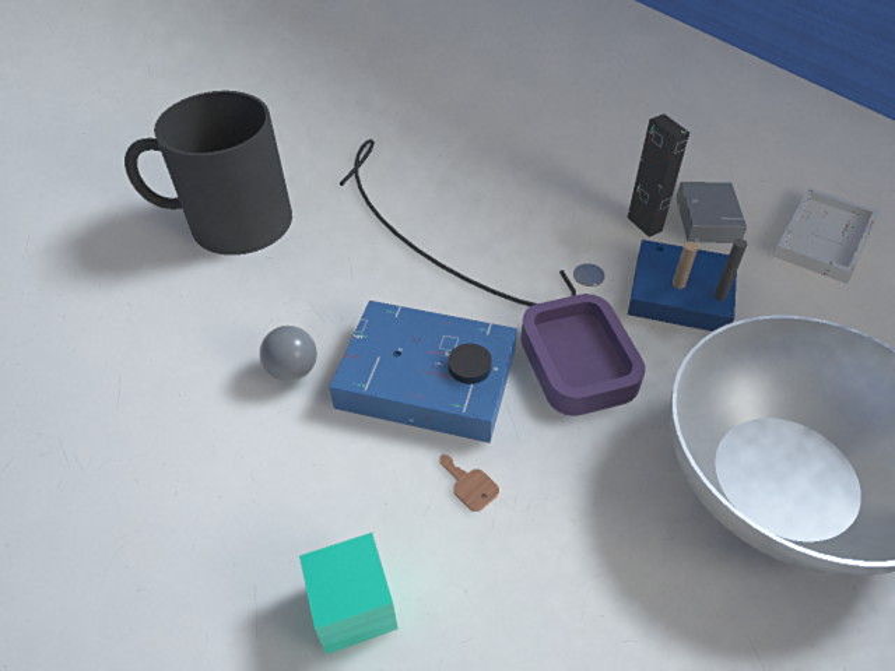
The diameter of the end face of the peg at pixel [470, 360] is 3.0 cm.
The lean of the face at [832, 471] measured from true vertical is 90 deg.
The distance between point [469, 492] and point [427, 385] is 7.7 cm.
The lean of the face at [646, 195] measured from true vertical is 0 deg.
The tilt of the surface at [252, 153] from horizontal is 90 deg.
